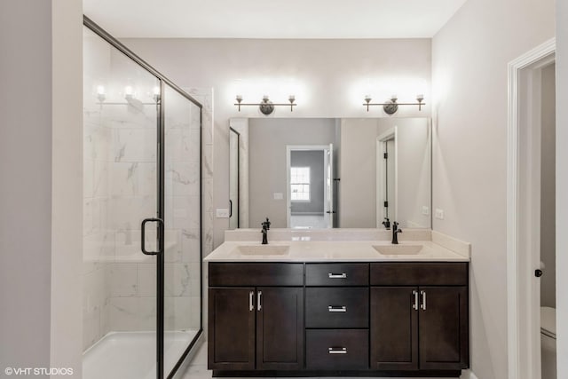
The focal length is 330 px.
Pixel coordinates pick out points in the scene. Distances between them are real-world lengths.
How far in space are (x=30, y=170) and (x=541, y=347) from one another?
2.59 metres

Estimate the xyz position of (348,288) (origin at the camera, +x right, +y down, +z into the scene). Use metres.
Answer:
(0.46, 0.71, 2.34)

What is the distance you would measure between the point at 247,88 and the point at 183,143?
2.62ft

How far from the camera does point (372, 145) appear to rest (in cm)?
296

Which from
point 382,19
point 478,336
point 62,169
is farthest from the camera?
point 382,19

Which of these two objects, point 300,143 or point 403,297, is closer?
point 403,297

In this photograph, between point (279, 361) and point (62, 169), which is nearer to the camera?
point (62, 169)

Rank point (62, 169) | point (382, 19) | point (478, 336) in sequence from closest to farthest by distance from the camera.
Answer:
point (62, 169)
point (478, 336)
point (382, 19)

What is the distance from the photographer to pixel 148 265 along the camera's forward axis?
7.35 feet

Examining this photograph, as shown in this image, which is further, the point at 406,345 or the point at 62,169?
the point at 406,345

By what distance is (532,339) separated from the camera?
70.2 inches

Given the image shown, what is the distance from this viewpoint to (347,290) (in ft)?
7.66

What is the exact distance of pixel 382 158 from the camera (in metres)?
2.95

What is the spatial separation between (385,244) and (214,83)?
6.88 ft

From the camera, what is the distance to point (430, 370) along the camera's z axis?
241cm

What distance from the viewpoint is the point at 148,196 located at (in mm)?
2166

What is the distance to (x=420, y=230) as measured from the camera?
2930 mm

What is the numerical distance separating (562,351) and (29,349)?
1.01m

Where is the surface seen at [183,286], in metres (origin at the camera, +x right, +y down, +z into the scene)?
(-0.83, 0.79, 2.67)

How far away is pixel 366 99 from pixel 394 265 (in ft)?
4.85

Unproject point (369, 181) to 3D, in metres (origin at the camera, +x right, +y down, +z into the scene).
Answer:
(0.78, -0.07, 2.97)

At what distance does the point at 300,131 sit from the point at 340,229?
3.17 ft

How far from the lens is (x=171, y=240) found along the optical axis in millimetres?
2490
